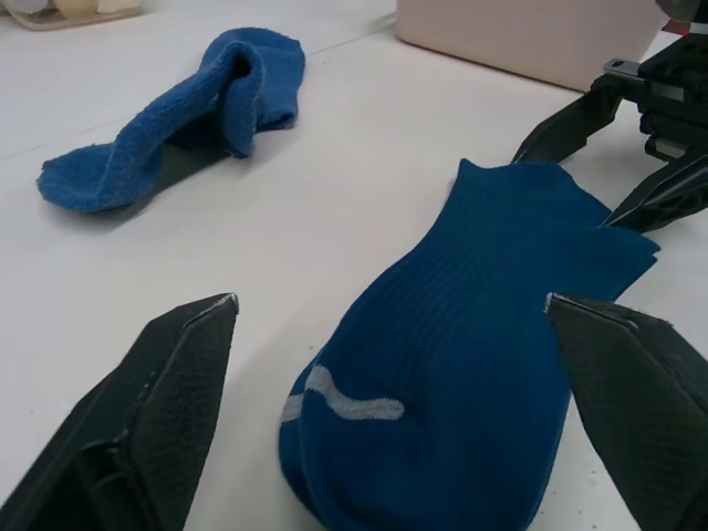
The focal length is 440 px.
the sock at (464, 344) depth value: 143 mm
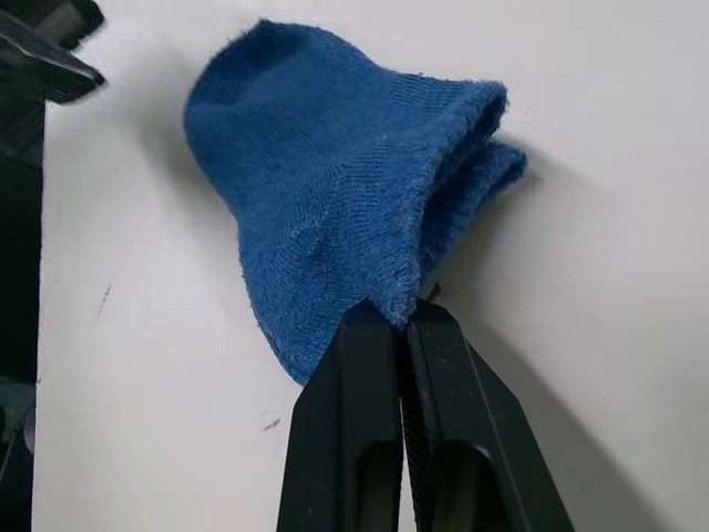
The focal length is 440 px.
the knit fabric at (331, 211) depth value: 120 mm
